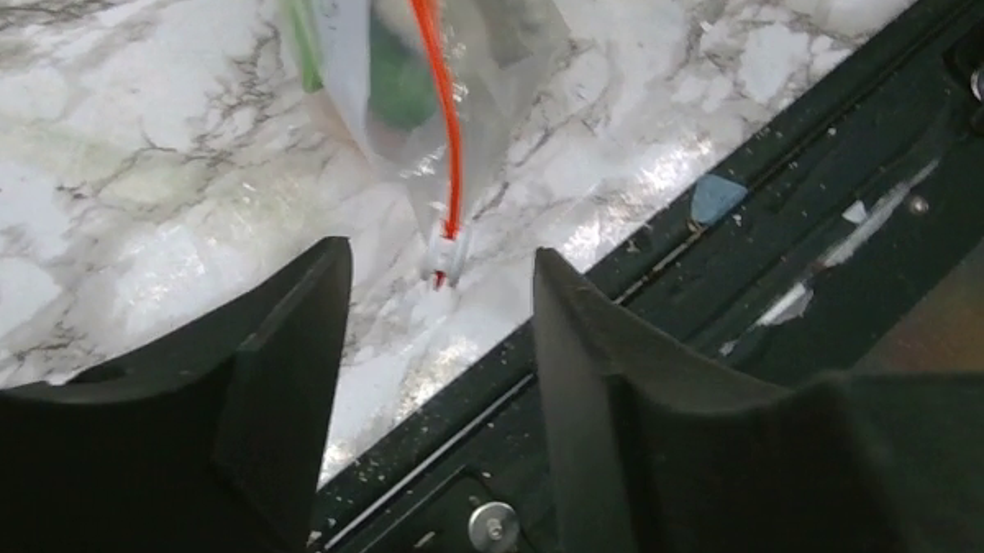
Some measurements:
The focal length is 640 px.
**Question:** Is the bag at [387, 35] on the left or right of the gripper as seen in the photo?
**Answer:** left

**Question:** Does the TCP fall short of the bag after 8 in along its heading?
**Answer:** nope

